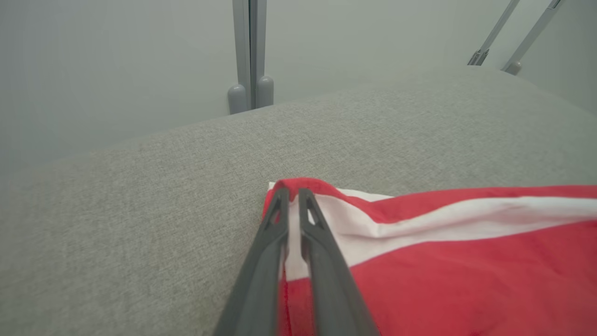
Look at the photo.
Query: distance from camera to the spot at pixel [466, 116], in centimeters?
Result: 26.2
Query: is the spot at pixel [345, 101] nearer to camera compared to the spot at pixel [292, 41]
Answer yes or no.
Result: yes
Query: Need the camera-distance difference: the spot at pixel [417, 96] minus the spot at pixel [94, 190]. Measure in centimeters.
Result: 15.3
